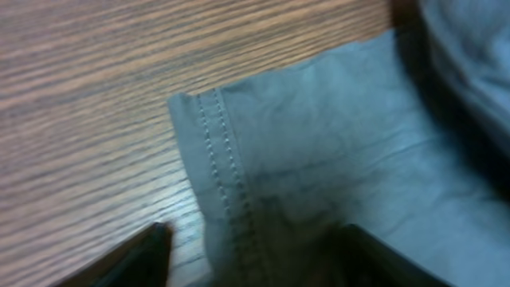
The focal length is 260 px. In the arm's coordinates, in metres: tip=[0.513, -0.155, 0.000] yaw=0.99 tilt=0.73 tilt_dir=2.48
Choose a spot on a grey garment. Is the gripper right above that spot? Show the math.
Grey garment: at (321, 151)
Spot straight below the gripper: (251, 236)
Offset right in the image ≈ 0.030 m
Offset up in the image ≈ 0.034 m
Image right, in the arm's axes = (cos(yaw), sin(yaw)) = (cos(0.99), sin(0.99)) = (0.549, 0.836)
Image up, in the arm's axes = (-sin(yaw), cos(yaw)) = (-0.836, 0.549)
Move = offset right × image right + offset up × image up = 0.030 × (0.549, 0.836) + 0.034 × (-0.836, 0.549) = (-0.012, 0.044) m
Target = tip + move = (0.513, -0.155) + (-0.012, 0.044) = (0.501, -0.111) m
Length of the move = √((-0.012)² + 0.044²) = 0.046 m
Lined up (within 0.02 m)? 0.046 ≥ 0.02, so no
